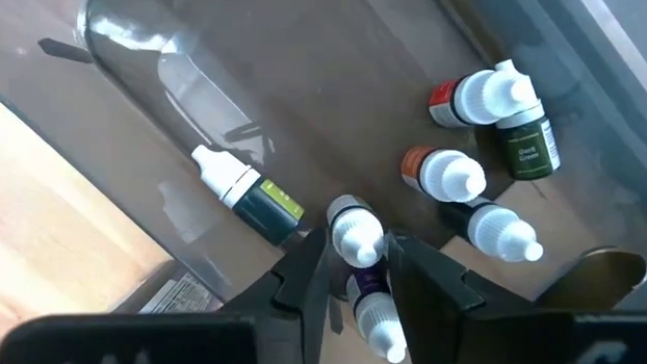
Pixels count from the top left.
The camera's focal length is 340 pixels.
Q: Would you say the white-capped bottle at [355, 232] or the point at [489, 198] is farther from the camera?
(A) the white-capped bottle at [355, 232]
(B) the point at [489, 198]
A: B
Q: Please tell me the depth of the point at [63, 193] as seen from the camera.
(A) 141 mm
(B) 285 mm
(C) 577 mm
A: A
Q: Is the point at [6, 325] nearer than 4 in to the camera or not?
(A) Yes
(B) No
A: B
